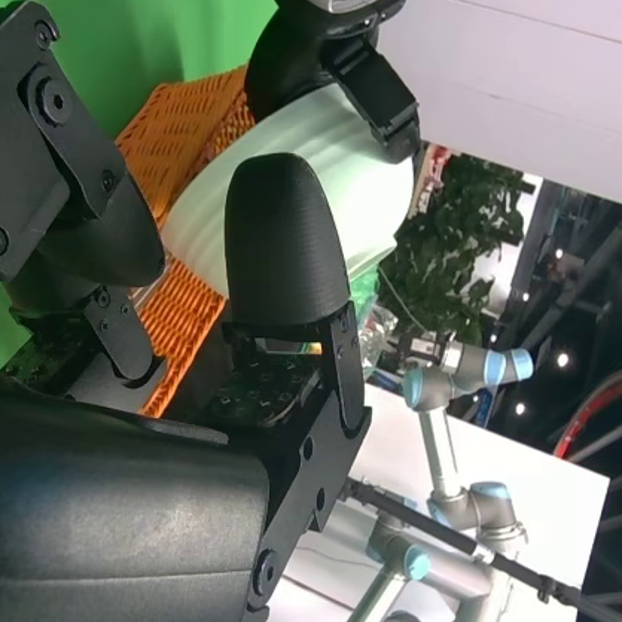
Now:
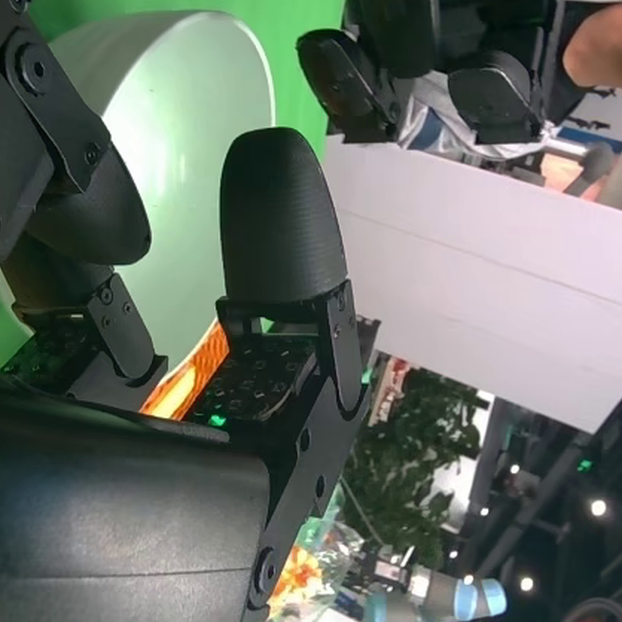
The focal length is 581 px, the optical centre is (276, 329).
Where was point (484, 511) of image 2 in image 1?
[525, 296]
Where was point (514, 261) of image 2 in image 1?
[569, 20]
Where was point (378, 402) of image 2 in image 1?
[417, 193]
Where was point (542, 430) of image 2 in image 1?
[591, 212]
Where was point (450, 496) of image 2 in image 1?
[490, 282]
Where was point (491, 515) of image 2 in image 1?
[532, 299]
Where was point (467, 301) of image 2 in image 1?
[514, 74]
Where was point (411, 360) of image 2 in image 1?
[452, 147]
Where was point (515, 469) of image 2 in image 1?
[559, 253]
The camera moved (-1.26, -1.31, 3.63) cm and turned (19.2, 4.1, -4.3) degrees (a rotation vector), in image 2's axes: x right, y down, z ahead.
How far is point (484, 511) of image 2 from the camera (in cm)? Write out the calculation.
Match in image 1: (525, 296)
Lens distortion: small
Corrected for the turn = (525, 296) rotated by (-19.2, -4.1, 4.3) degrees = (481, 511)
Disparity in x = 481 − 484 = -3 px, too small to triangulate
Estimated depth ≈ 561.1 cm
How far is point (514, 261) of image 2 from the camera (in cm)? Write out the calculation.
Match in image 1: (569, 20)
Lens distortion: small
Corrected for the turn = (569, 20) rotated by (-19.2, -4.1, 4.3) degrees = (505, 262)
Disparity in x = 505 − 514 = -9 px, too small to triangulate
Estimated depth ≈ 240.1 cm
